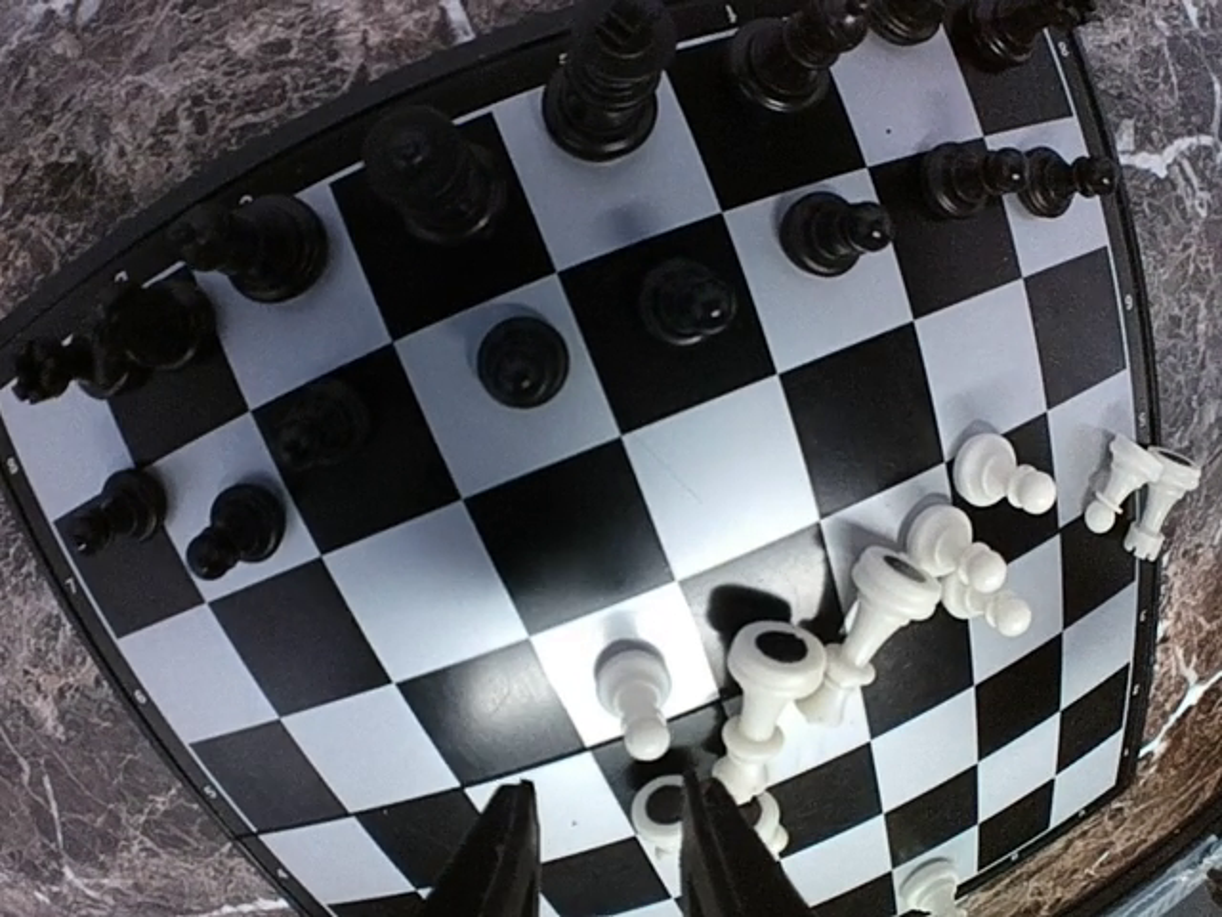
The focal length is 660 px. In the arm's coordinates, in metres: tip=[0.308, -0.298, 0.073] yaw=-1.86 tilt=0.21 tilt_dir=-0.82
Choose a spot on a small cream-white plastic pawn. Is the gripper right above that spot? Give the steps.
Small cream-white plastic pawn: pixel (1165, 497)
Where the gripper would land: (587, 681)
Gap right in the image ≈ 0.148 m
Gap up in the image ≈ 0.033 m
Image right, in the arm's axes = (cos(yaw), sin(yaw)) = (cos(-1.86), sin(-1.86)) = (-0.285, -0.958)
Image up, in the arm's axes = (-sin(yaw), cos(yaw)) = (0.958, -0.285)
Move = gap right × image right + gap up × image up = 0.148 × (-0.285, -0.958) + 0.033 × (0.958, -0.285) = (-0.011, -0.151) m
Goal = tip + move = (0.308, -0.298) + (-0.011, -0.151) = (0.297, -0.449) m
Distance to move = √((-0.011)² + (-0.151)²) = 0.151 m
Lined up (within 0.02 m)? 0.151 ≥ 0.02, so no
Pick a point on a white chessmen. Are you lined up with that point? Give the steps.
White chessmen: pixel (990, 476)
Where the gripper would land: (587, 681)
Gap right in the image ≈ 0.084 m
Gap up in the image ≈ 0.041 m
Image right, in the arm's axes = (cos(yaw), sin(yaw)) = (cos(-1.86), sin(-1.86)) = (-0.285, -0.958)
Image up, in the arm's axes = (-sin(yaw), cos(yaw)) = (0.958, -0.285)
Move = gap right × image right + gap up × image up = 0.084 × (-0.285, -0.958) + 0.041 × (0.958, -0.285) = (0.015, -0.092) m
Goal = tip + move = (0.308, -0.298) + (0.015, -0.092) = (0.323, -0.390) m
Distance to move = √(0.015² + (-0.092)²) = 0.093 m
Lined up (within 0.02 m)? 0.093 ≥ 0.02, so no
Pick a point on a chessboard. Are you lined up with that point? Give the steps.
Chessboard: pixel (346, 692)
Where the gripper would land: (587, 681)
Gap right in the image ≈ -0.052 m
Gap up in the image ≈ -0.004 m
Image right, in the arm's axes = (cos(yaw), sin(yaw)) = (cos(-1.86), sin(-1.86)) = (-0.285, -0.958)
Image up, in the arm's axes = (-sin(yaw), cos(yaw)) = (0.958, -0.285)
Move = gap right × image right + gap up × image up = -0.052 × (-0.285, -0.958) + (-0.004) × (0.958, -0.285) = (0.011, 0.051) m
Goal = tip + move = (0.308, -0.298) + (0.011, 0.051) = (0.319, -0.247) m
Distance to move = √(0.011² + 0.051²) = 0.052 m
Lined up (within 0.02 m)? 0.052 ≥ 0.02, so no
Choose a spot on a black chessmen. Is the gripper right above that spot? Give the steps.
Black chessmen: pixel (600, 104)
Where the gripper would land: (587, 681)
Gap right in the image ≈ 0.002 m
Gap up in the image ≈ 0.103 m
Image right, in the arm's axes = (cos(yaw), sin(yaw)) = (cos(-1.86), sin(-1.86)) = (-0.285, -0.958)
Image up, in the arm's axes = (-sin(yaw), cos(yaw)) = (0.958, -0.285)
Move = gap right × image right + gap up × image up = 0.002 × (-0.285, -0.958) + 0.103 × (0.958, -0.285) = (0.098, -0.031) m
Goal = tip + move = (0.308, -0.298) + (0.098, -0.031) = (0.406, -0.329) m
Distance to move = √(0.098² + (-0.031)²) = 0.103 m
Lined up (within 0.02 m)? 0.103 ≥ 0.02, so no
